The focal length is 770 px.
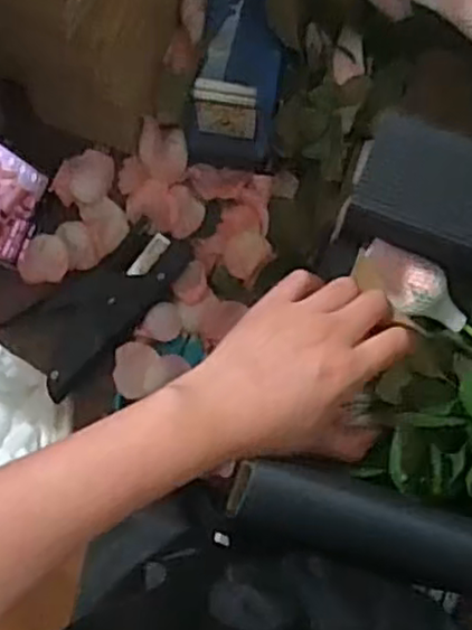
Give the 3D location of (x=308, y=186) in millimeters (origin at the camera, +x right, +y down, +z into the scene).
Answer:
(57, -99, 616)

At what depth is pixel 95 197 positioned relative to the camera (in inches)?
24.42

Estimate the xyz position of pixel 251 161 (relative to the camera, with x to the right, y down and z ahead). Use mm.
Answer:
(12, -115, 606)

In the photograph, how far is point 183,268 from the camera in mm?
617

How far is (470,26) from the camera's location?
548mm

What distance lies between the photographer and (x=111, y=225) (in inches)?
24.54

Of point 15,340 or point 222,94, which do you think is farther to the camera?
point 15,340

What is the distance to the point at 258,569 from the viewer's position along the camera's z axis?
18.36 inches

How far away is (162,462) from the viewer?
41.0cm

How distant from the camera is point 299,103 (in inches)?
24.04

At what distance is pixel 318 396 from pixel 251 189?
22.7 centimetres

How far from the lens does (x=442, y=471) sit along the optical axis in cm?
45.4

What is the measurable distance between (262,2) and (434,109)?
15.0 centimetres

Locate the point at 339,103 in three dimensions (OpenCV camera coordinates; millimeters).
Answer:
(79, -158, 604)

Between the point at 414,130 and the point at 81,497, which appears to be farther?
the point at 414,130

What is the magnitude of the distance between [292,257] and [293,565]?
0.801 ft

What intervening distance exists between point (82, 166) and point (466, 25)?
29.7 centimetres

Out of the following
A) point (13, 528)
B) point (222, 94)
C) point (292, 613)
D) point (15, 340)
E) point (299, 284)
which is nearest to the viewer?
point (13, 528)

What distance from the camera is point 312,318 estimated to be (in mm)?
455

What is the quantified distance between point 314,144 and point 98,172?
16.9 centimetres

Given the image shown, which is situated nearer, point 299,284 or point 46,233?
point 299,284

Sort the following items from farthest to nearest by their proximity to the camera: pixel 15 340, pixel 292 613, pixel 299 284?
pixel 15 340 → pixel 299 284 → pixel 292 613

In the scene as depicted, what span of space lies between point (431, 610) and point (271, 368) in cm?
19.0
